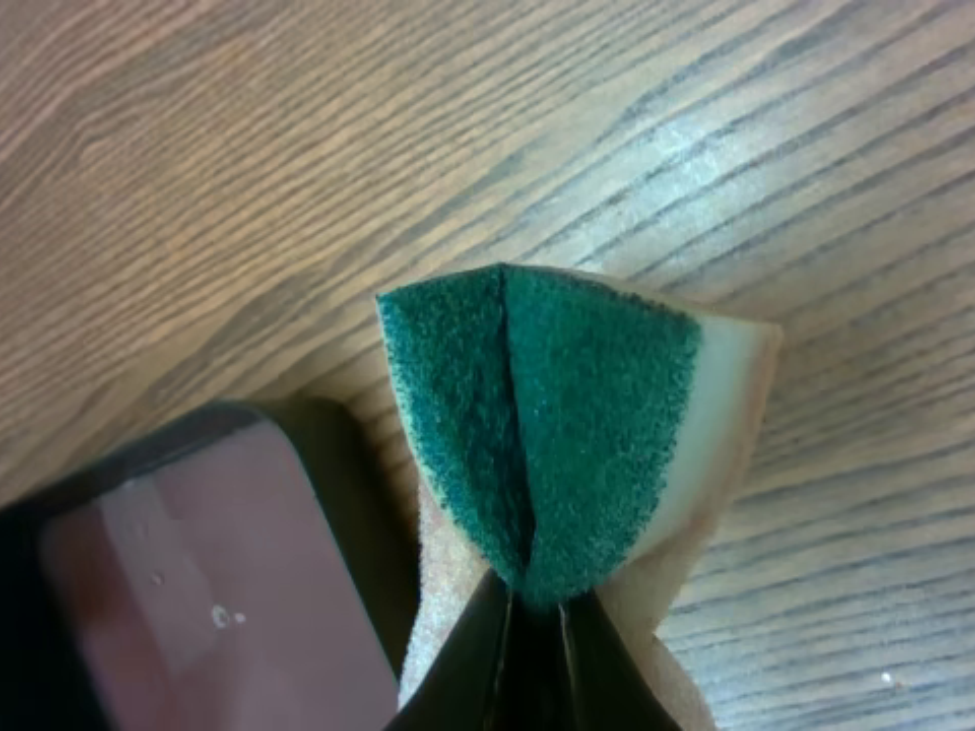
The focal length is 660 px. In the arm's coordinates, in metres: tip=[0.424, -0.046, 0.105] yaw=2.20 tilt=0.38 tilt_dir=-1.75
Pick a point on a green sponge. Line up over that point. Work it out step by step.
Green sponge: at (549, 366)
Where the gripper would land: (531, 604)
Error right in the picture ≈ 0.004 m
Error up in the picture ≈ 0.036 m
Picture right, in the arm's axes = (cos(yaw), sin(yaw)) = (cos(2.20), sin(2.20)) = (-0.589, 0.808)
Picture up, in the arm's axes = (-sin(yaw), cos(yaw)) = (-0.808, -0.589)
Move = error right × picture right + error up × picture up = 0.004 × (-0.589, 0.808) + 0.036 × (-0.808, -0.589) = (-0.031, -0.018) m
Target = tip + move = (0.424, -0.046) + (-0.031, -0.018) = (0.393, -0.064) m
Distance to move = √((-0.031)² + (-0.018)²) = 0.036 m
Already lined up (within 0.02 m)? 0.036 ≥ 0.02, so no
